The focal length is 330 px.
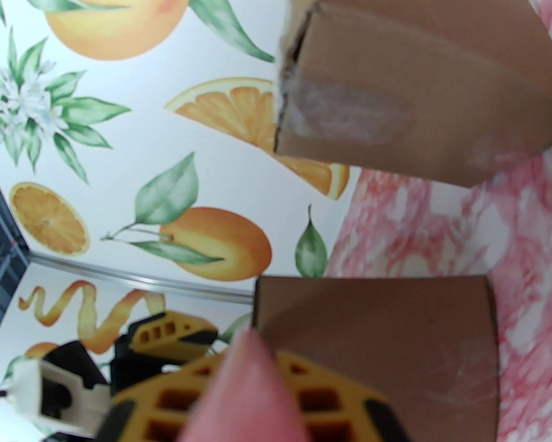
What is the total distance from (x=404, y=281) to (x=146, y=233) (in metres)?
0.70

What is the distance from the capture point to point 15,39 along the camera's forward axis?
381mm

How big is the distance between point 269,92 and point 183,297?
64.2cm

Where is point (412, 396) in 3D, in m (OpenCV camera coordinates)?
(0.077, 0.098, 0.146)

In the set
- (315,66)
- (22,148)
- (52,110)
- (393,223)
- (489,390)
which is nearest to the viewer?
(315,66)

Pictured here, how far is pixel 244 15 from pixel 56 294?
925mm

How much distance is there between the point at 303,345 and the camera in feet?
0.53

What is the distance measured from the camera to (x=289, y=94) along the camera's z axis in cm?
13.9

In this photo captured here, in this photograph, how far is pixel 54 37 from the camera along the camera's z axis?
1.299ft

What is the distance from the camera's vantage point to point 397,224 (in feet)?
1.26

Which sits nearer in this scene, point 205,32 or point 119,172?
point 205,32

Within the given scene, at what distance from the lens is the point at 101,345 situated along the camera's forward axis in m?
0.74

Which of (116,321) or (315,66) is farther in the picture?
(116,321)

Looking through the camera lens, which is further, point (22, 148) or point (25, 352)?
point (25, 352)

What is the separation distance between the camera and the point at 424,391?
14.8 centimetres

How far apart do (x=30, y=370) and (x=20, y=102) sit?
25.09 inches

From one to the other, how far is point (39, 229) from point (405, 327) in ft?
3.27

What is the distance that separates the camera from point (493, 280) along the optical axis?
0.622 ft

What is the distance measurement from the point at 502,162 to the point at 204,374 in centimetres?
20.7

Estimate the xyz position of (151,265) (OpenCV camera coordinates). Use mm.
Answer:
(-344, 125, 851)

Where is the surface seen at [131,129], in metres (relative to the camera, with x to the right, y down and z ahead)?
(-0.270, -0.172, 0.549)

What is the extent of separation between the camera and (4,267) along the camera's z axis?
6.485 feet

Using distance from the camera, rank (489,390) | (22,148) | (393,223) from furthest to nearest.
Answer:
(22,148) > (393,223) > (489,390)
